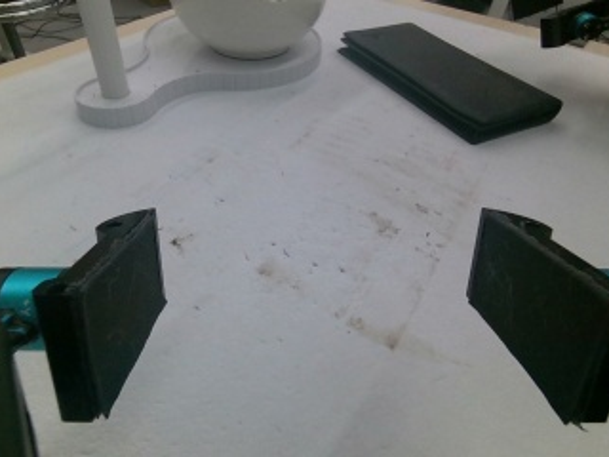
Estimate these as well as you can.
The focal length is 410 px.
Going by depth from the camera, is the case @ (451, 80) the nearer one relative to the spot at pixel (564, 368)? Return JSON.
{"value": false}

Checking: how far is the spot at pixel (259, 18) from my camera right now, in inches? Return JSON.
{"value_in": 12.2}

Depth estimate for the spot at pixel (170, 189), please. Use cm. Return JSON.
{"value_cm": 24.6}

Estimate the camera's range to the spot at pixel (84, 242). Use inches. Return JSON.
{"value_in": 8.2}

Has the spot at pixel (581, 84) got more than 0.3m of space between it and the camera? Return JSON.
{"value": true}

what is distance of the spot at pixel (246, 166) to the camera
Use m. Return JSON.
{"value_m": 0.272}

